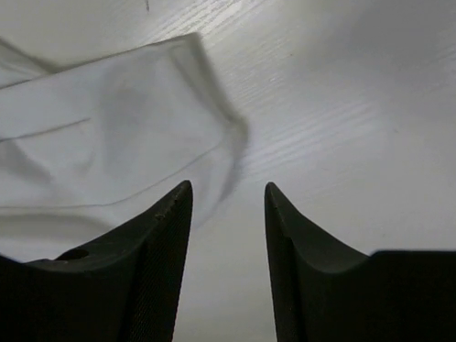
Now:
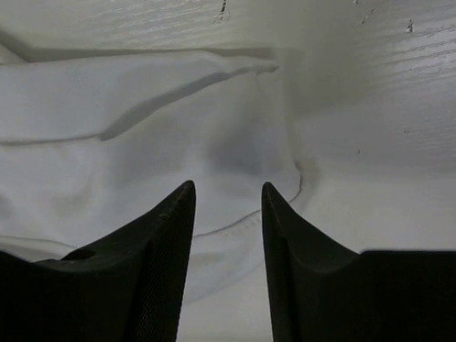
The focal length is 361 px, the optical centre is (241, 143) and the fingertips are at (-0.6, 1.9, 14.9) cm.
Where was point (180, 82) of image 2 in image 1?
[141, 70]
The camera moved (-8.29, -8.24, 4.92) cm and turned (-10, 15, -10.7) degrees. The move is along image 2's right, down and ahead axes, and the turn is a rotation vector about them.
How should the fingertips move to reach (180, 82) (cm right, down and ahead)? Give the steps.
In image 1: (141, 70)
Lens distortion: small
Corrected for the turn = (141, 70) rotated by (10, -15, 10.7) degrees = (44, -43)
Disparity in x = 44 − 180 = -136 px
Pixels from centre = 44 − 241 = -197 px
Depth = (focal length × move right − pixels from centre × move ahead) / disparity = (361 × (-8.29) − (-197) × 4.92) / (-136) = (-2992.69 − (-969.24)) / (-136) = -2023.45 / (-136) = 14.9 cm
Right of the camera = (x − centre x) × depth / focal length = (180 − 241) × 14.9 / 361 = -2.5 cm
Down from the camera = (y − centre y) × depth / focal length = (82 − 143) × 14.9 / 361 = -2.5 cm
From the fingertips = (right, down, depth) − fingertips = (-2.5, -2.5, 14.9) − (-0.6, 1.9, 14.9) = (-1.9, -4.4, 0.0) cm
Between the fingers? no
